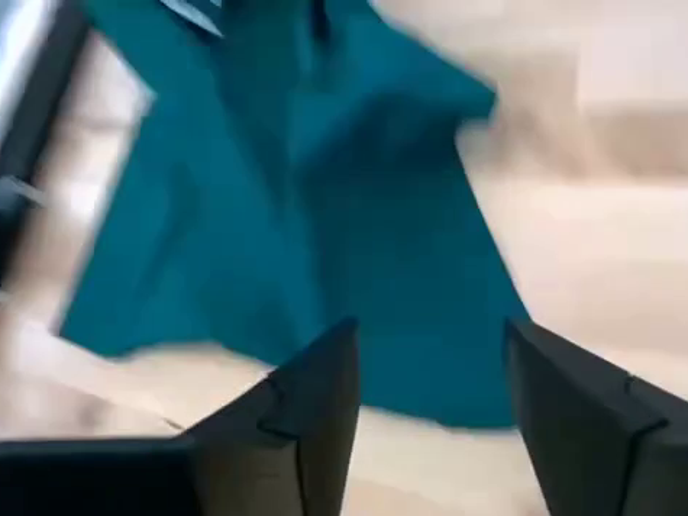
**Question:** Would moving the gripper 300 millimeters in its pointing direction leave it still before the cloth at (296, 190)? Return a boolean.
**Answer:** False

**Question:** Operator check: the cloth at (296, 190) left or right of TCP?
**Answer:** Left.

